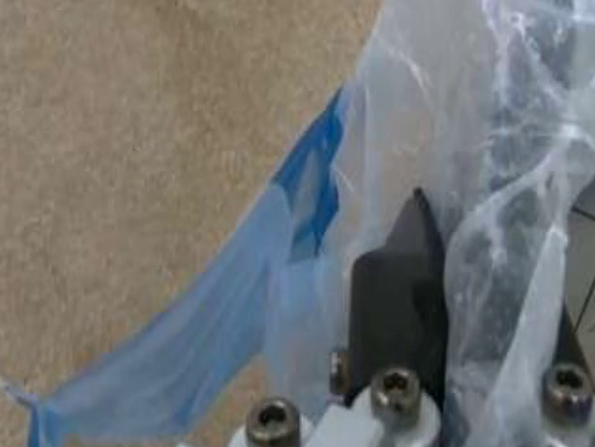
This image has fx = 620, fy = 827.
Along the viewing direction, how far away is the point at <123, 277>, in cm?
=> ~42.8 centimetres
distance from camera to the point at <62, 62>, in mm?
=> ~466 millimetres
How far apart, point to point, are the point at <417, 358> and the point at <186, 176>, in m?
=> ~0.366 metres
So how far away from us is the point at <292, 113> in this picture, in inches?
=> ~19.4 inches
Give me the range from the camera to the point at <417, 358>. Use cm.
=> ~10.8 centimetres
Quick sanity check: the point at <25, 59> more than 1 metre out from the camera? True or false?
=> false
